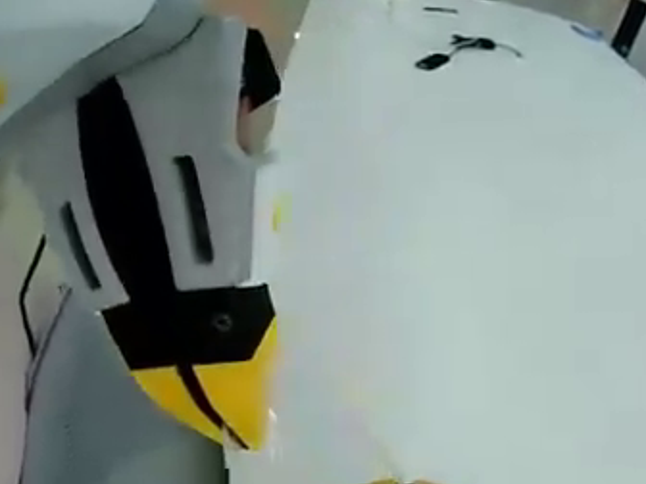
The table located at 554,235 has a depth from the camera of 51 centimeters.
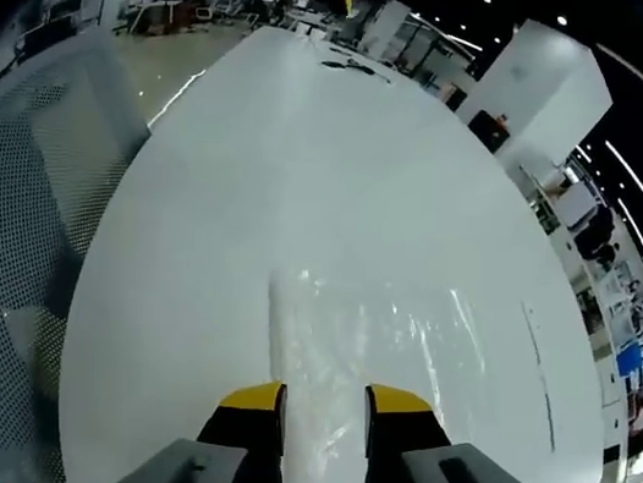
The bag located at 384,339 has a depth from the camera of 20 centimeters.
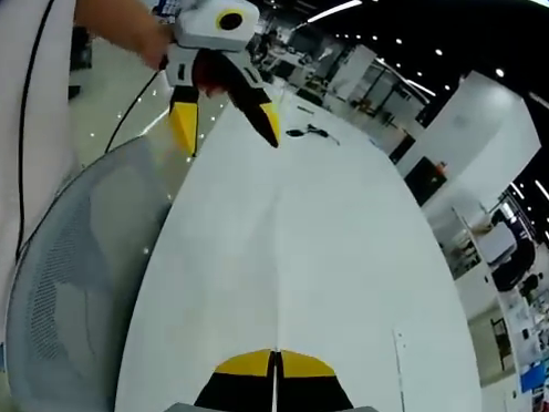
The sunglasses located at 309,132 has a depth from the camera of 112 centimeters.
